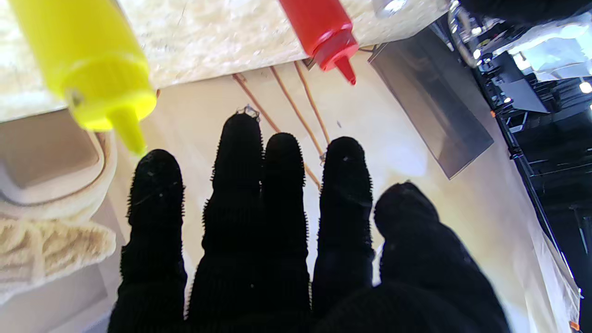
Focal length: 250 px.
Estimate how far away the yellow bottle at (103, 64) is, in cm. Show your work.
True span ≈ 4.5 cm
Edge pixels: (49, 89), (141, 47)
Apparent span = √((141 - 49)² + (89 - 47)²) = 101 px
Depth = focal length × true span / apparent span = 250 × 4.5 / 101 = 11.1 cm
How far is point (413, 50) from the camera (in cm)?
83.9
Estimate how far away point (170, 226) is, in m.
0.094
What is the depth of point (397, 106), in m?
0.669
